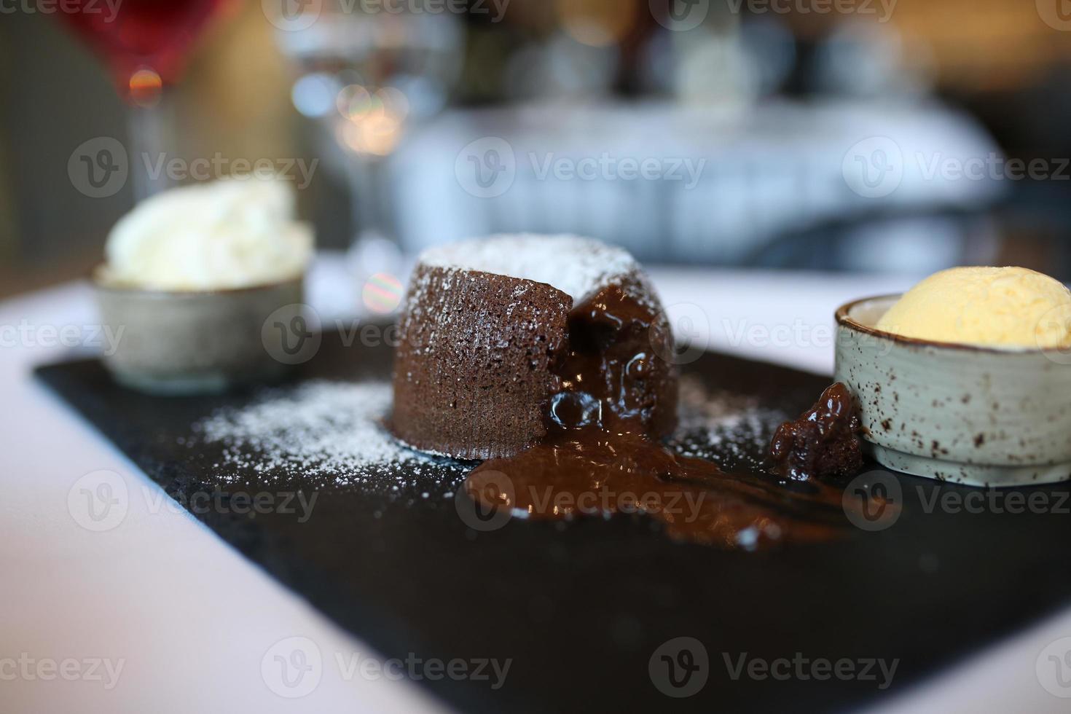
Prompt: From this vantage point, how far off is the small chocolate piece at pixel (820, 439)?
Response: 31.8 cm

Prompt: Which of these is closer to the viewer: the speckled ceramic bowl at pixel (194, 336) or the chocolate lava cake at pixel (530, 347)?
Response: the chocolate lava cake

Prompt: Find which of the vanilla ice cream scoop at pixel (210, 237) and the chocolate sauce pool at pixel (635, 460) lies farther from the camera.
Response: the vanilla ice cream scoop

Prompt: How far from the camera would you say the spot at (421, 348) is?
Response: 35.2 cm

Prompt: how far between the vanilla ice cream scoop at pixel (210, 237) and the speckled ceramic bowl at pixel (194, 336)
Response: 3.2 cm

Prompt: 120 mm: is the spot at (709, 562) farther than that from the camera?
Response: yes

